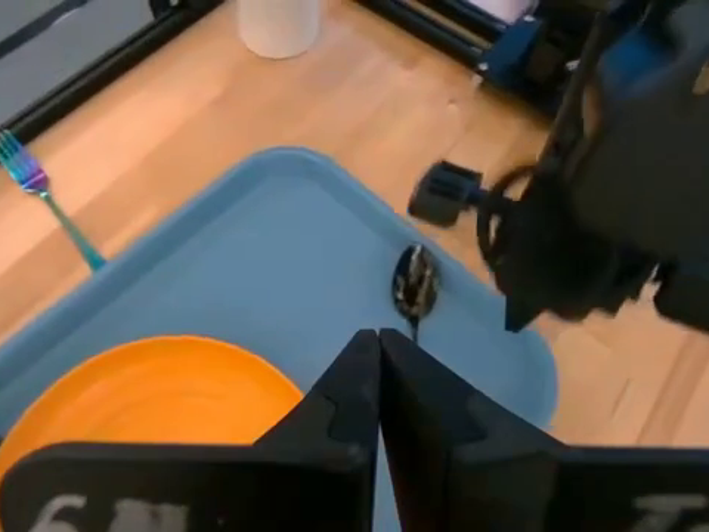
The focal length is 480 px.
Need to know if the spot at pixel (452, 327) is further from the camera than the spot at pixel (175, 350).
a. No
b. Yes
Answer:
b
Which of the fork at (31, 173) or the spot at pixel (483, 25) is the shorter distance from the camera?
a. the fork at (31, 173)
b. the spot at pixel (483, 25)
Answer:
a
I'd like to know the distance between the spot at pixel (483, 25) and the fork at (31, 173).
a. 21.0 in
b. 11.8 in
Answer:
a
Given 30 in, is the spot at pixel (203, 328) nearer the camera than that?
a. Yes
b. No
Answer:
a
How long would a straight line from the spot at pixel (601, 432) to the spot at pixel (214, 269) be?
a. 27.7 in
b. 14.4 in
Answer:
b
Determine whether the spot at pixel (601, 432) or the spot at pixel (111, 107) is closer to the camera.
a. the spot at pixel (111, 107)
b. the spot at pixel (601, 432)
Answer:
b
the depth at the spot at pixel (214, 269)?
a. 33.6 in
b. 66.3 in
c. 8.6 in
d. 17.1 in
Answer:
d
